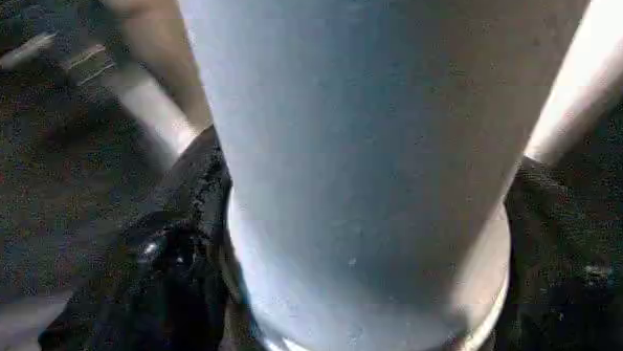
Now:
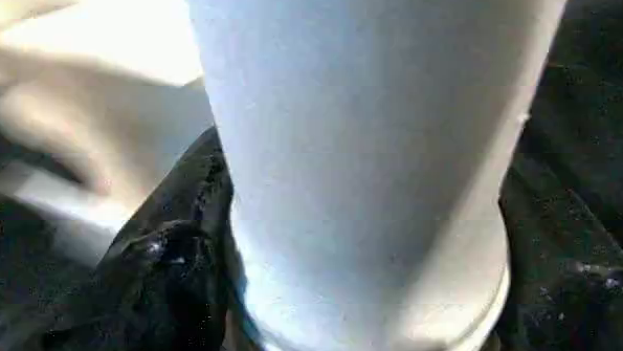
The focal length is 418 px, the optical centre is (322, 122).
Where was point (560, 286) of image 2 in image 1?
on the gripper
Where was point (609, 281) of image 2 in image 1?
on the gripper
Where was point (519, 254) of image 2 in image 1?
on the gripper
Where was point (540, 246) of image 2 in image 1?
on the gripper
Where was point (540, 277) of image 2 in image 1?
on the gripper
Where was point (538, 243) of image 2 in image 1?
on the gripper
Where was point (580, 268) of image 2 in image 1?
on the gripper
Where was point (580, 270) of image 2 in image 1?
on the gripper
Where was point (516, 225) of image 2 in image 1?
on the gripper
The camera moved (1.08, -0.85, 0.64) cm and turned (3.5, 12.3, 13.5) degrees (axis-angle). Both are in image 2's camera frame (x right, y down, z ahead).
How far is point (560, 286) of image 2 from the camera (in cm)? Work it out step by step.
In image 1: it moves with the camera, so can't triangulate
Depth by eye ~ 6.4 cm
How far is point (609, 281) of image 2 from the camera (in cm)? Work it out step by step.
In image 1: it moves with the camera, so can't triangulate
Depth by eye ~ 6.0 cm
